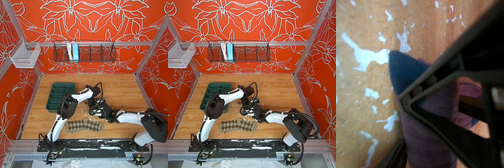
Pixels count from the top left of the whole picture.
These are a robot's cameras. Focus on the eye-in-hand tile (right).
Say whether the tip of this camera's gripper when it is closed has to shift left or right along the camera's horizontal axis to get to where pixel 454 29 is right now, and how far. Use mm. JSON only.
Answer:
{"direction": "right", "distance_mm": 26}

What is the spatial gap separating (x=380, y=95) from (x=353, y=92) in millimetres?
17

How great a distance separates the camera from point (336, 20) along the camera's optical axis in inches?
2.53

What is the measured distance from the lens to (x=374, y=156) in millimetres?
91

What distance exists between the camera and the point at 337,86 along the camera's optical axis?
71mm

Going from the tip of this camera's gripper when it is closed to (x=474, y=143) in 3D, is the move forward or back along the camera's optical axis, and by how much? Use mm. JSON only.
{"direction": "back", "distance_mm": 48}

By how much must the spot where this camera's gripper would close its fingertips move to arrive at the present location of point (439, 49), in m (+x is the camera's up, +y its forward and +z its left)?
(0.084, 0.009, -0.006)

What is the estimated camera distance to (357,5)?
67 millimetres

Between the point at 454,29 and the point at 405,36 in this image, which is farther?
the point at 454,29

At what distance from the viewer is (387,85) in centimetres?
8.5

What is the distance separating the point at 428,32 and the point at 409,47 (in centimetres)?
2.6

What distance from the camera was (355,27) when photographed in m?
0.069

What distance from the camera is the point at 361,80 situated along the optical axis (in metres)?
0.076

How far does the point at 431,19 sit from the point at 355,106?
3.77 inches

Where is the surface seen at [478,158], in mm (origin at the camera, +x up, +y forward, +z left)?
(-33, 41, -28)

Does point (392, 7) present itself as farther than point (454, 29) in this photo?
No

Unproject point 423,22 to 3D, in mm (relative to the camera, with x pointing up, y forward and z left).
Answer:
(55, 89, -4)

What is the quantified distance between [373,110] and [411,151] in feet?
0.145

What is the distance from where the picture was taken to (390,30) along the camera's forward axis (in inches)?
3.07

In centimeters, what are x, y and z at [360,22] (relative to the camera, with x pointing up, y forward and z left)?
(3.8, 6.9, 3.8)

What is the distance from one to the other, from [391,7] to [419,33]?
0.089 ft

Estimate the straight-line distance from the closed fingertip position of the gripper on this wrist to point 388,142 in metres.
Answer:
0.043

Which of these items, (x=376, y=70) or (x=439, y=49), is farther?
(x=439, y=49)

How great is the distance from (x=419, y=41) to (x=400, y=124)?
0.078m

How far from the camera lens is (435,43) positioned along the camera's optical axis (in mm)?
100
